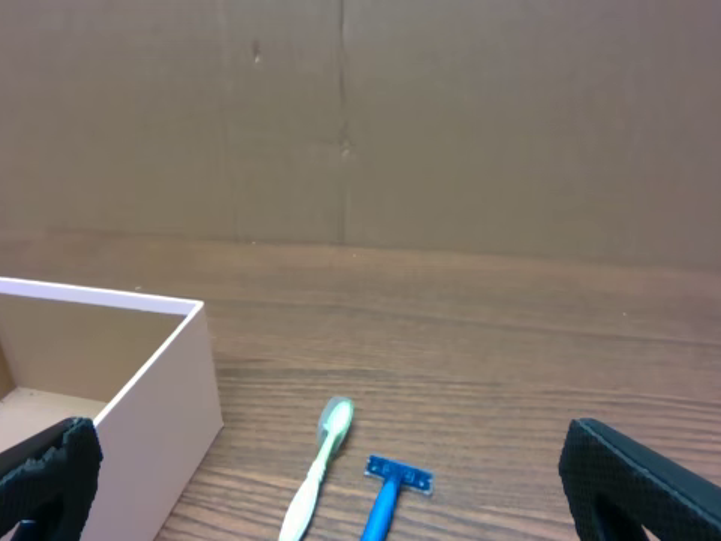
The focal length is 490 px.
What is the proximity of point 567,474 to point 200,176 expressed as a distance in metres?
0.607

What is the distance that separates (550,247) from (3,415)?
586mm

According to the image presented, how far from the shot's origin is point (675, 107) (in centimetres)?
53.0

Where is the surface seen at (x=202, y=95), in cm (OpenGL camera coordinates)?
(-19.3, 21.3, -57.7)

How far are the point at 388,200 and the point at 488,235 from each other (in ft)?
0.431

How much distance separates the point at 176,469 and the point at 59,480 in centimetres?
24.0

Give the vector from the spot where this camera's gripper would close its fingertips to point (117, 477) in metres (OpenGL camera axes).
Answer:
(-0.117, -0.072, -0.145)

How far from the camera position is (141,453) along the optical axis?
10.22 inches

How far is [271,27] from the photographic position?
0.535 metres

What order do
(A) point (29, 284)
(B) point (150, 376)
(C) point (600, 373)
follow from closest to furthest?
(B) point (150, 376) → (A) point (29, 284) → (C) point (600, 373)

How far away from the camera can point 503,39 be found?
0.519 m

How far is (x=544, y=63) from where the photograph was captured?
525mm

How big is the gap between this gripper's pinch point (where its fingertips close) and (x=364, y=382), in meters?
0.308

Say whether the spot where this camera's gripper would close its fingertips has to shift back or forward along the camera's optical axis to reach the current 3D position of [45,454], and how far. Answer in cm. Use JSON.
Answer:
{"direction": "back", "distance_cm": 1.9}

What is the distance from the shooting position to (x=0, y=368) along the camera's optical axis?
0.362 meters

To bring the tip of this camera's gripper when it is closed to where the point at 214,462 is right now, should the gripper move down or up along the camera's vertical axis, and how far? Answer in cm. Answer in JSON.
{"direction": "down", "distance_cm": 9.4}

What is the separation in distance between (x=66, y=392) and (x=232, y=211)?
33.0cm

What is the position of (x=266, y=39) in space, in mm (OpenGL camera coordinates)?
(-106, 261, -542)

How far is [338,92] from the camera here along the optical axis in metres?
0.560

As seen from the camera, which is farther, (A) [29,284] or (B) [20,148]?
(B) [20,148]

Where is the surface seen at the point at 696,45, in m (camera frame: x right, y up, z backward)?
(0.331, 0.222, -0.503)

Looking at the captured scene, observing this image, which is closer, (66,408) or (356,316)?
(66,408)

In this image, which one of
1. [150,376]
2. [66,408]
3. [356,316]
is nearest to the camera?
[150,376]

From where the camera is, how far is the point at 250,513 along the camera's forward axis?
0.286 meters

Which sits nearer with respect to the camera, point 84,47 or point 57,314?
point 57,314

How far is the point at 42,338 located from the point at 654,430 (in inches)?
17.74

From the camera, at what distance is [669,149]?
0.550 meters
